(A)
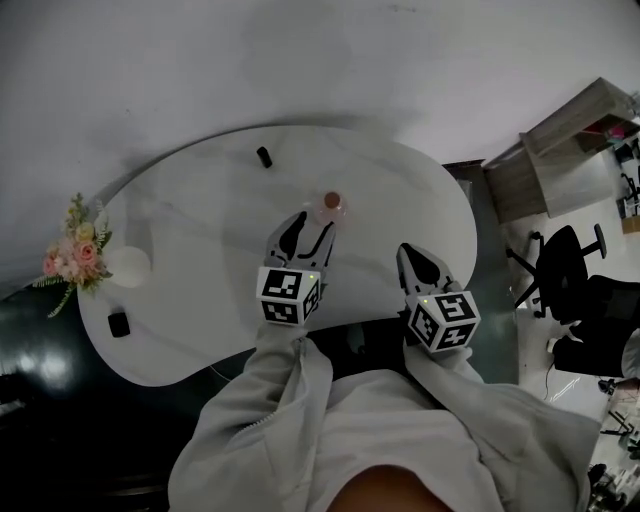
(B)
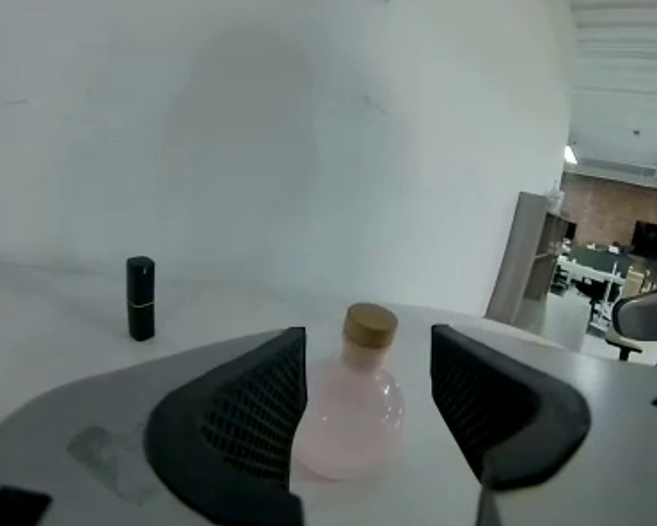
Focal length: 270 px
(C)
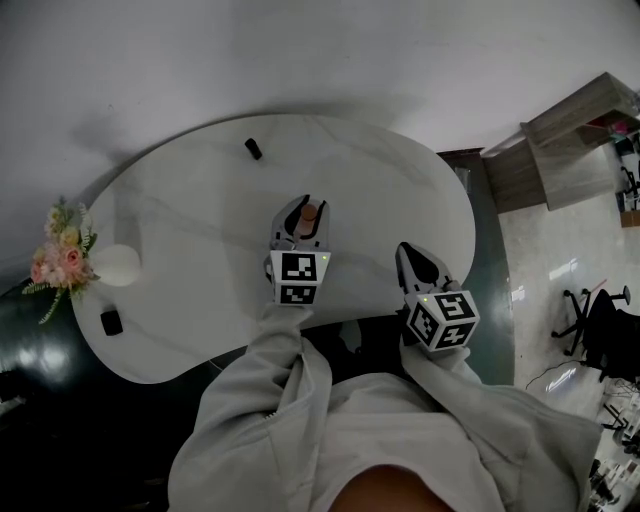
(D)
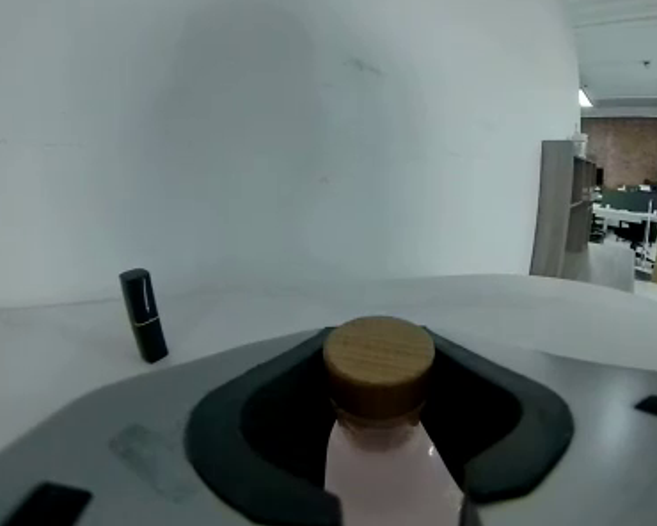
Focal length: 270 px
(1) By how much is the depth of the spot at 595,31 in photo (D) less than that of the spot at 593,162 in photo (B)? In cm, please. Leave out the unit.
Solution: 212.8
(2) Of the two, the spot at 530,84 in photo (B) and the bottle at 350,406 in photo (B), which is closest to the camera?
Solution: bottle at 350,406 in photo (B)
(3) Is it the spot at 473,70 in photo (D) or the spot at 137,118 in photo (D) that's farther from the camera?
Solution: spot at 473,70 in photo (D)
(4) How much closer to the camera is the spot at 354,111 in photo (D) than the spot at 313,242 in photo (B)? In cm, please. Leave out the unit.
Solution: 9.1
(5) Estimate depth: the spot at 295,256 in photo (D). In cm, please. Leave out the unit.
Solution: 39.7
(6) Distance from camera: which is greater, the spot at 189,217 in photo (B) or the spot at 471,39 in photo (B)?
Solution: spot at 471,39 in photo (B)
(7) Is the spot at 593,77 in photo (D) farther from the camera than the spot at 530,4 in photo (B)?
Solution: Yes.
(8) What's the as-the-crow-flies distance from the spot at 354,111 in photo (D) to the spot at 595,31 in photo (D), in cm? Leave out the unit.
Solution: 365.6
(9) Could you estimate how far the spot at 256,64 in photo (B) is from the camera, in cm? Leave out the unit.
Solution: 29.3
